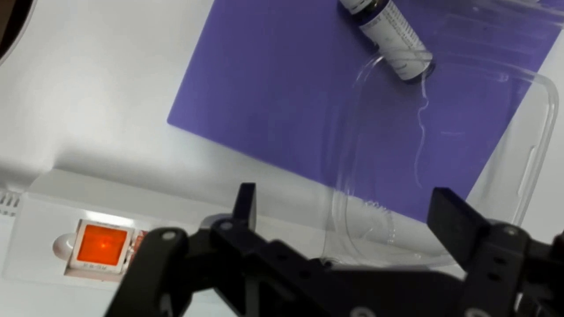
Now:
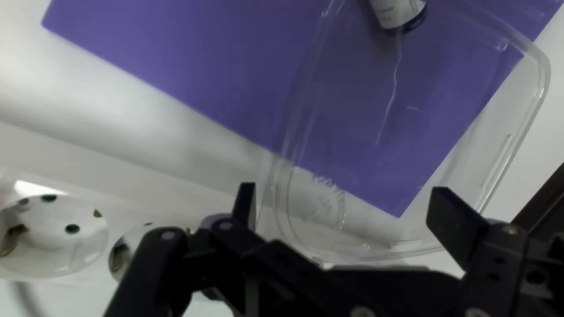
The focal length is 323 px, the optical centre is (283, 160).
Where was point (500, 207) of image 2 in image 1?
[542, 211]
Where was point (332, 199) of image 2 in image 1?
[381, 218]
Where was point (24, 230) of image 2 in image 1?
hidden
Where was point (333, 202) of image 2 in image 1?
[382, 220]
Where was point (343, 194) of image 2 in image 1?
[389, 213]
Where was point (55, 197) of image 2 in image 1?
hidden
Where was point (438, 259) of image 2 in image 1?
hidden
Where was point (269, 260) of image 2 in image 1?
on the gripper
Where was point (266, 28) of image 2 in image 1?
[314, 96]
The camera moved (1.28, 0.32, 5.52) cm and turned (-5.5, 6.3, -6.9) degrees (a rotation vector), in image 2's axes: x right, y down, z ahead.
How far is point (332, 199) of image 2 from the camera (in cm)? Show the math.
Match in image 1: (381, 218)
Lens distortion: small
Without the rotation = (381, 218) rotated by (5.5, -6.3, 6.9) degrees = (337, 194)
Disparity in x = 337 - 332 = 5 px, too small to triangulate
Depth ~ 23.6 cm
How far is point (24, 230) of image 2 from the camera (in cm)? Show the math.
Match in image 1: hidden, so can't triangulate
Depth ~ 14.0 cm
